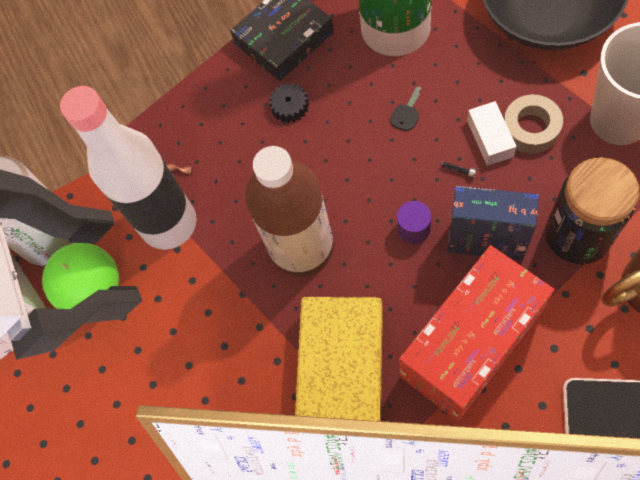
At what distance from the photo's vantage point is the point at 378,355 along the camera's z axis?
2.257 ft

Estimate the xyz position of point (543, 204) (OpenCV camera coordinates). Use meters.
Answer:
(0.219, -0.035, 0.763)

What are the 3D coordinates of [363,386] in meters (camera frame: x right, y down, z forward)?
(0.038, 0.128, 0.679)

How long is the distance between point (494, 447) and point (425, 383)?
0.169m

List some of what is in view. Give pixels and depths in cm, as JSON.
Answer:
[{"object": "box", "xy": [282, 34], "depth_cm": 83.6}, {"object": "sponge", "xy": [340, 358], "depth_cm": 69.1}]

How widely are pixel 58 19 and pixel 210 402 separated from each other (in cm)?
150.3

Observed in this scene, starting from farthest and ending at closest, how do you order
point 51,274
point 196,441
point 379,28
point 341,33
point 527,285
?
1. point 341,33
2. point 379,28
3. point 51,274
4. point 527,285
5. point 196,441

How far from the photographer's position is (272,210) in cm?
63.5

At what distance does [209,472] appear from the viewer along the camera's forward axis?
592 mm

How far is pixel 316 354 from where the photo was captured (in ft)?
2.277

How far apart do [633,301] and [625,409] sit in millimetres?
98

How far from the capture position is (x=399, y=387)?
71.2 centimetres

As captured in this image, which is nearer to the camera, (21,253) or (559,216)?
(559,216)

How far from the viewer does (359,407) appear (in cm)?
67.3

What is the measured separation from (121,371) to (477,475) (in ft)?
1.207

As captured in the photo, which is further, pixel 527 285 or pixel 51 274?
pixel 51 274

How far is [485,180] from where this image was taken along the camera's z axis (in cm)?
77.9

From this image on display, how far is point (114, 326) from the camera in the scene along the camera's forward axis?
76.4 centimetres
